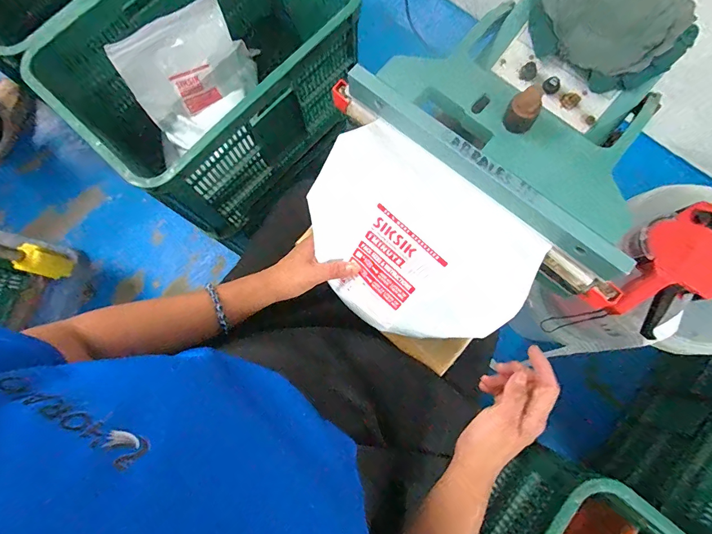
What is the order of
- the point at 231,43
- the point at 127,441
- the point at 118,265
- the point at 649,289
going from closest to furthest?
the point at 127,441, the point at 649,289, the point at 231,43, the point at 118,265

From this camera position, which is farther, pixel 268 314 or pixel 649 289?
pixel 649 289

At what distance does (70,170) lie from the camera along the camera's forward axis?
1.267 metres

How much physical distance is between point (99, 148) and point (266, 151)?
284 millimetres

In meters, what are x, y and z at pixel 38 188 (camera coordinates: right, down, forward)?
(-1.068, -0.262, 1.273)

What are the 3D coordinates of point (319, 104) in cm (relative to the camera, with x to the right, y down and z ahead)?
(-7.5, -33.2, 77.4)

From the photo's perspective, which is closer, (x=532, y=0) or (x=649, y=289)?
(x=532, y=0)

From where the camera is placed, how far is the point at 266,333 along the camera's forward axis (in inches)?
17.89

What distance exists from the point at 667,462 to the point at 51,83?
1.451 m

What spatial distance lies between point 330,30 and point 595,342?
0.714 metres

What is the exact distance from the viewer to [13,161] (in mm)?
1249

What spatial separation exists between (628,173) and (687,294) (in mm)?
618

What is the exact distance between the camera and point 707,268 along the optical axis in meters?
0.534

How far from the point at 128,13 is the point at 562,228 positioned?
2.752 feet

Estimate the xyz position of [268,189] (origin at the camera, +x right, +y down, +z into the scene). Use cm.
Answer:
(-20.1, -17.8, 87.0)

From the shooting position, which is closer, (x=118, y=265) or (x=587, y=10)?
(x=587, y=10)

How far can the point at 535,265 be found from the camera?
1.334 feet

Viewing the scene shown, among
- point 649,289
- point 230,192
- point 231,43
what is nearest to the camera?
point 649,289

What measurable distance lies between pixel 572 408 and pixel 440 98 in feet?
3.519

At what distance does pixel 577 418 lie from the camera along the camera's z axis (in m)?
1.084

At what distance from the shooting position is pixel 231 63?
0.879 metres

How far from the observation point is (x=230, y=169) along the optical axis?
2.318 ft

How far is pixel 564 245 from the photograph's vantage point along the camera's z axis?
0.400 metres
